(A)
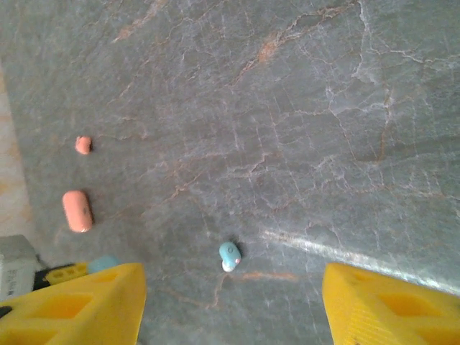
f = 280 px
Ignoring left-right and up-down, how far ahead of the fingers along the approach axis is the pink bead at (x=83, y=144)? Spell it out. twenty-six centimetres
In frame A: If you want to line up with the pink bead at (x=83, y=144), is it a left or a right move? left
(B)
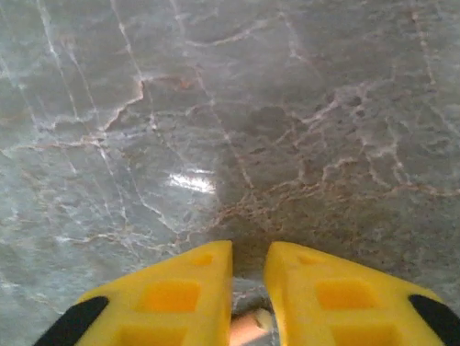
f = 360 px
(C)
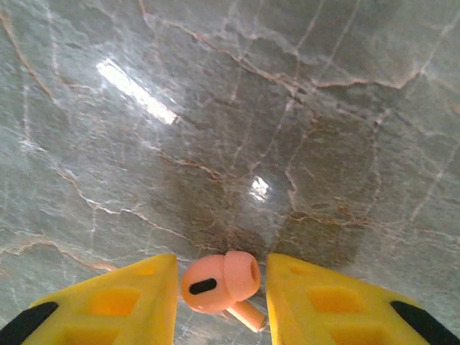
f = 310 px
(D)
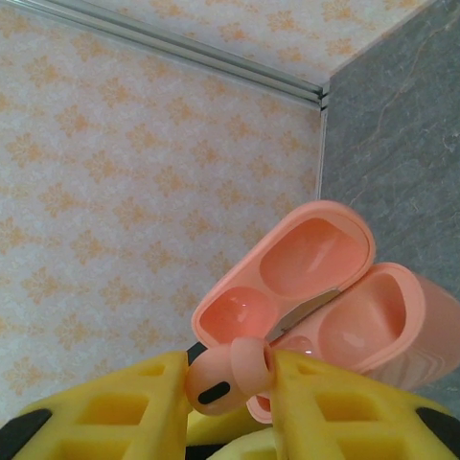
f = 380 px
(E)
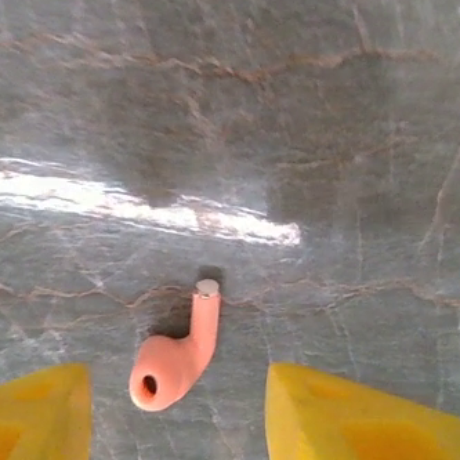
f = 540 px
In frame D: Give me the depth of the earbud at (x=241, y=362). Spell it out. eight centimetres
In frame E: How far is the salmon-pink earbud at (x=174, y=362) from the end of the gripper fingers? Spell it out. three centimetres
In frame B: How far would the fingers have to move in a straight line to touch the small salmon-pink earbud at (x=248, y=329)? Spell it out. two centimetres
